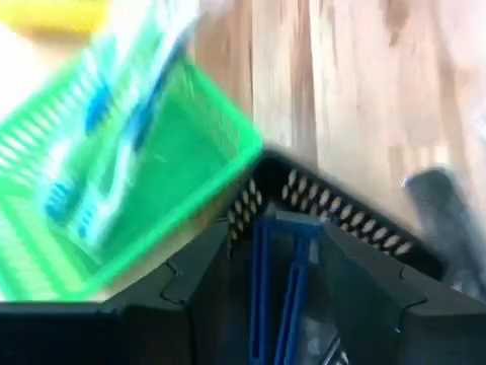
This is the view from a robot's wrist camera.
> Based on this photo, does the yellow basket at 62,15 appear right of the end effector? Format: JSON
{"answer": false}
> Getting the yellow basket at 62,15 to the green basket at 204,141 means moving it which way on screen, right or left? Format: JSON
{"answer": "right"}
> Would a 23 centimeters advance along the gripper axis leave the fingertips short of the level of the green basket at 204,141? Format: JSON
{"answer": false}
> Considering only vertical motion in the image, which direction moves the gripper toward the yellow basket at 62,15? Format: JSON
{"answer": "up"}
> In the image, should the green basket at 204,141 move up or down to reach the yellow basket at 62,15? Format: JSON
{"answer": "up"}
